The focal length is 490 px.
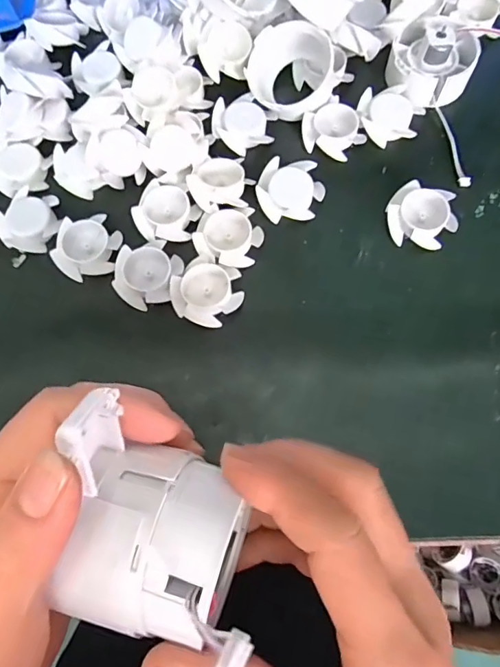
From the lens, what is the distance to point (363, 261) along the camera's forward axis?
0.967 ft

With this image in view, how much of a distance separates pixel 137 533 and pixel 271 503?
4.0cm

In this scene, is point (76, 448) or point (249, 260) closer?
point (76, 448)

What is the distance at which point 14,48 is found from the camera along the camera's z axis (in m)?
0.340

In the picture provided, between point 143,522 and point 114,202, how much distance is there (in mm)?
231

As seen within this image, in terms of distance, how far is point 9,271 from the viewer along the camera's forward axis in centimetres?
30.2

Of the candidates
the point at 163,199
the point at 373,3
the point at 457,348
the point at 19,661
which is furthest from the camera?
the point at 373,3

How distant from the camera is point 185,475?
0.158 m

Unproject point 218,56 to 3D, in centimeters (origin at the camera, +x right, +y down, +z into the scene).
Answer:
(-2.1, -18.3, 32.3)

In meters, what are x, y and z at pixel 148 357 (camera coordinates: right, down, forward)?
(-0.059, 0.014, 0.283)

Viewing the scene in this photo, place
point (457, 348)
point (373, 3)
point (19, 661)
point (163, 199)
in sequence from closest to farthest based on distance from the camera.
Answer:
1. point (19, 661)
2. point (457, 348)
3. point (163, 199)
4. point (373, 3)

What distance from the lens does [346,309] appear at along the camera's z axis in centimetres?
28.5

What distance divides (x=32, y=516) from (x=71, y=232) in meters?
0.211

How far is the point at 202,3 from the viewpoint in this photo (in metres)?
0.319

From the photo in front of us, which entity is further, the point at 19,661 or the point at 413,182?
the point at 413,182

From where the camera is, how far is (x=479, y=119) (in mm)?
327

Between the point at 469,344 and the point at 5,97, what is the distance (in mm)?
329

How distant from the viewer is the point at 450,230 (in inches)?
11.35

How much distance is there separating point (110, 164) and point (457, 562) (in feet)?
2.425

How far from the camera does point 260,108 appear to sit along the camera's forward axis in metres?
0.318

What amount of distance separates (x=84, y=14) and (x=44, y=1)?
0.109ft

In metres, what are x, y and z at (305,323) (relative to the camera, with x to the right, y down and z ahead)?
(0.032, -0.006, 0.283)

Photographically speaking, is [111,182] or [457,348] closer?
[457,348]
